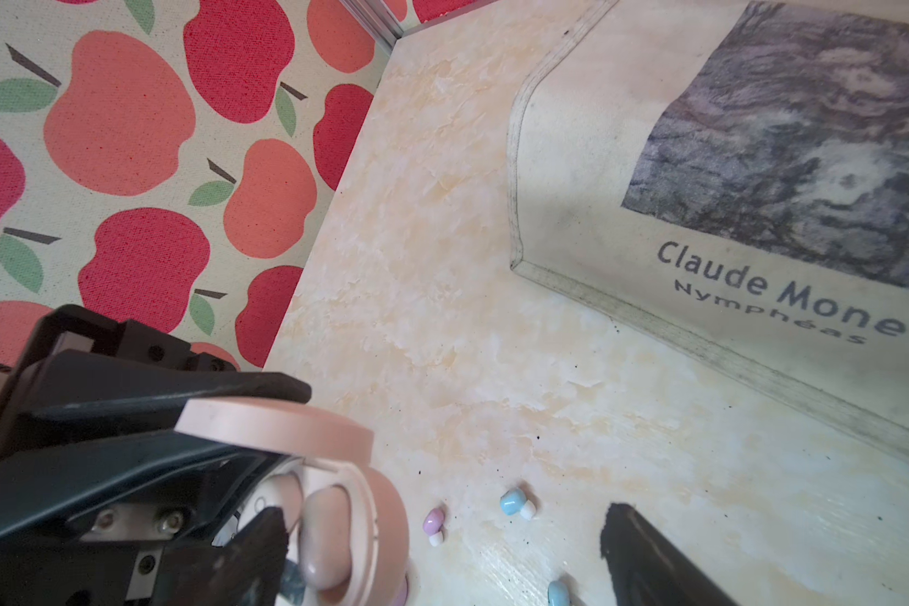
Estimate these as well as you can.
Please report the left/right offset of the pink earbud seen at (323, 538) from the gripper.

30 mm to the left.

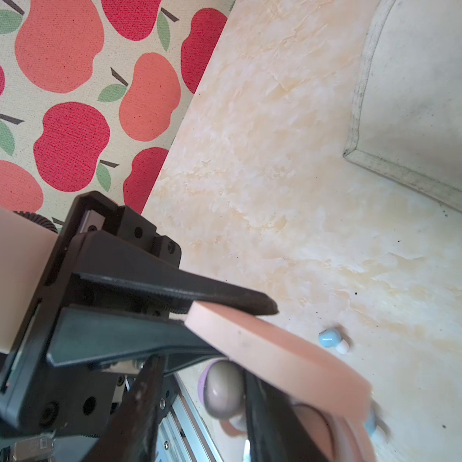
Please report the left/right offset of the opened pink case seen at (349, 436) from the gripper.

40 mm to the right.

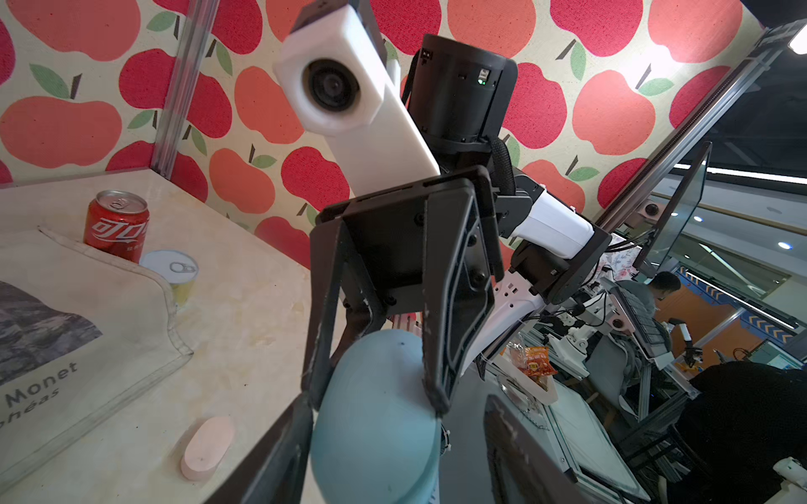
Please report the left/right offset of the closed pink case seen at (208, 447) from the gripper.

219 mm to the left.

